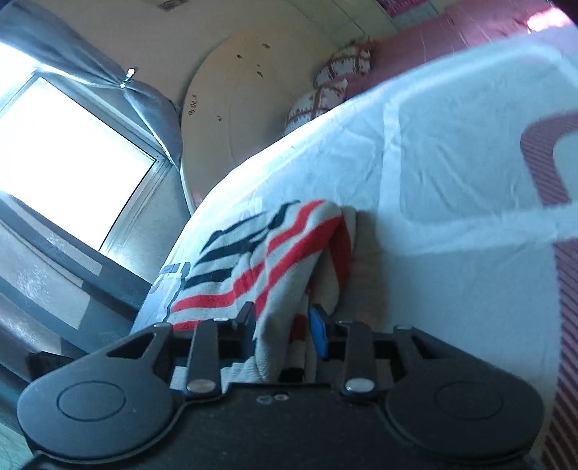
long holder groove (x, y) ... Long holder groove not visible
white sheet pixel ... (451, 174)
